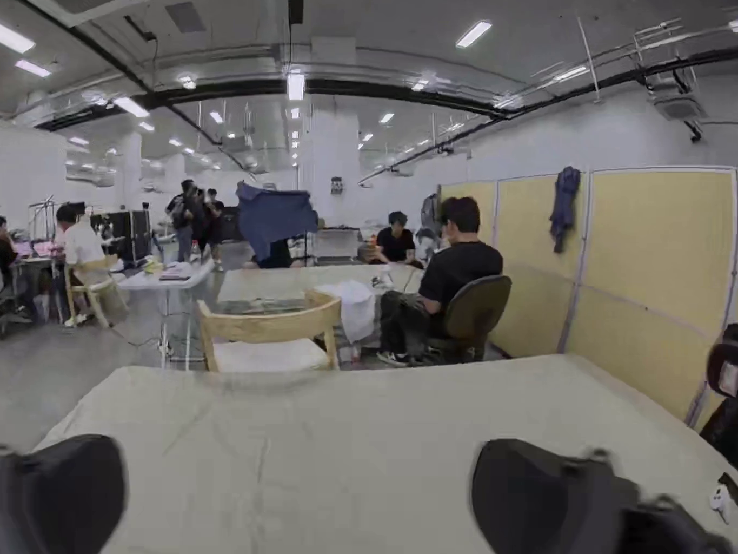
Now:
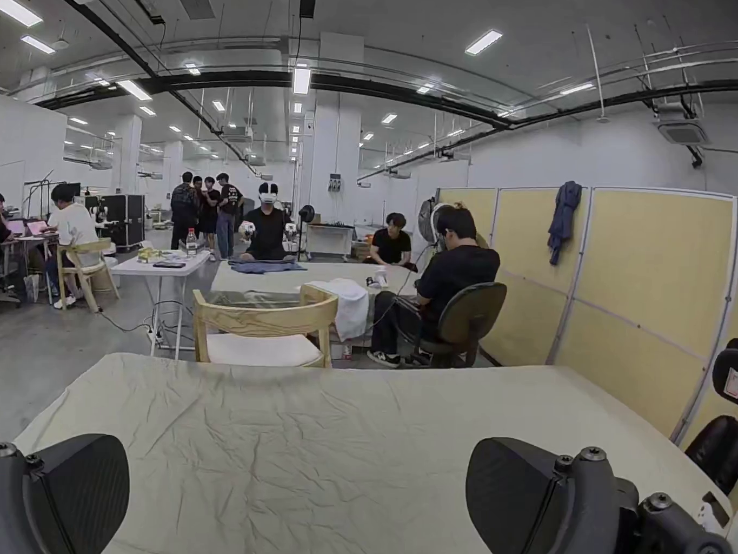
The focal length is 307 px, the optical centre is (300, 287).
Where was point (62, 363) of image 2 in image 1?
[75, 380]
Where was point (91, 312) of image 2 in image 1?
[101, 329]
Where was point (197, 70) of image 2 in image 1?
[192, 83]
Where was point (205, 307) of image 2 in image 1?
[209, 317]
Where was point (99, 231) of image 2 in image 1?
[106, 248]
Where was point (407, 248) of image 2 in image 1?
[411, 245]
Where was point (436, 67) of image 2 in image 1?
[429, 63]
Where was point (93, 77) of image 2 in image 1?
[90, 97]
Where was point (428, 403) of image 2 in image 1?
[435, 400]
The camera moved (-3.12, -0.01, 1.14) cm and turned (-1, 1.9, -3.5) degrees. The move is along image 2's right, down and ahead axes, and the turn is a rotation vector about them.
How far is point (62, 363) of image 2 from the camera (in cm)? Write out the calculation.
In image 1: (75, 380)
Lens distortion: too large to triangulate
Depth by eye ≈ 166.3 cm
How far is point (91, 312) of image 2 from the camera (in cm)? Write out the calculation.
In image 1: (101, 329)
Lens distortion: too large to triangulate
Depth by eye ≈ 257.5 cm
